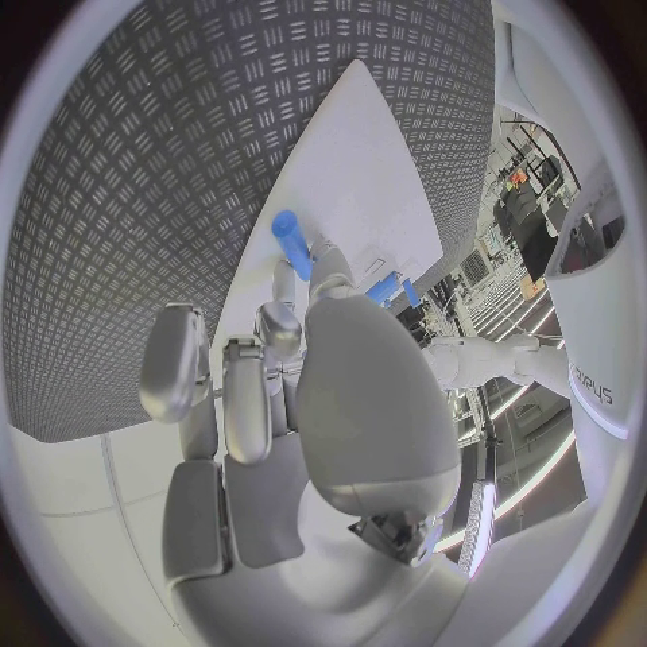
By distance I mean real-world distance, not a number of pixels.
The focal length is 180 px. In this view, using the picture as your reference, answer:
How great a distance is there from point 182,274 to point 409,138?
0.522 feet

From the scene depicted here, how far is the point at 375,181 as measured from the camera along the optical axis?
0.340 feet

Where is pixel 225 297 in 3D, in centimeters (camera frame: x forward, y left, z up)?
(13.2, 7.2, 1.6)

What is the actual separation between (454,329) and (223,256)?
3.024 ft

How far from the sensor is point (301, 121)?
0.063 metres

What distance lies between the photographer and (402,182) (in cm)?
11.3

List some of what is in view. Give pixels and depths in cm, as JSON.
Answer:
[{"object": "board", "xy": [365, 177], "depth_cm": 9.9}]

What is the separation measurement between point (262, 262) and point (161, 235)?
66 mm

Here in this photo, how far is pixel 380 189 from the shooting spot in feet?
0.365

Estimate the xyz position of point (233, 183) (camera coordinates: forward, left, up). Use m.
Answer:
(0.072, 0.040, 0.053)

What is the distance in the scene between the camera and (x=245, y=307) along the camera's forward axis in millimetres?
151

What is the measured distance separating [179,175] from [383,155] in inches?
4.33

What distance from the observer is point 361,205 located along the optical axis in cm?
11.6

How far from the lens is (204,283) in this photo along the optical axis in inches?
4.32

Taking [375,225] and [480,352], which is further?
[480,352]

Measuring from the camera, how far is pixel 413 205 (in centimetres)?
14.0

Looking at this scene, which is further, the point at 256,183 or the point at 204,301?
the point at 204,301

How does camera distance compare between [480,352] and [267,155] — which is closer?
[267,155]
